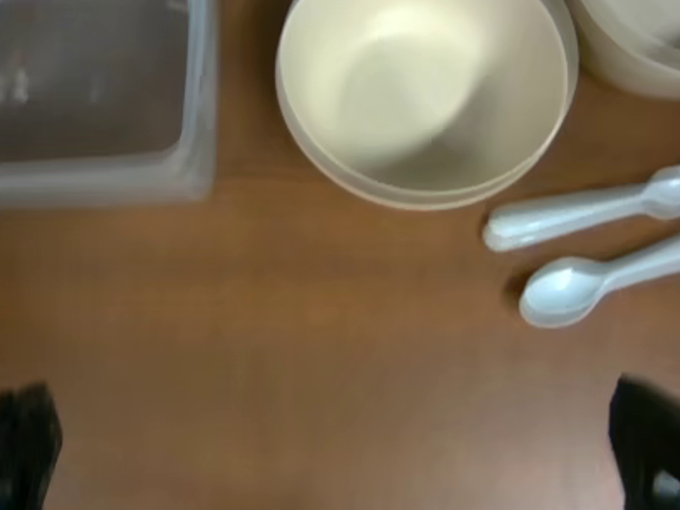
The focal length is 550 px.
Prompt: Which way sideways should the container at (0, 34) move so that it sits halfway across the photo horizontally?
Response: right

Prompt: In the direction the gripper is pointing, would moving 70 cm leave the fingertips short of the container at (0, 34)? Return a boolean.
Response: false

Prompt: I need the gripper to get away from the container at (0, 34). In the image, should it go down or up?
Response: down

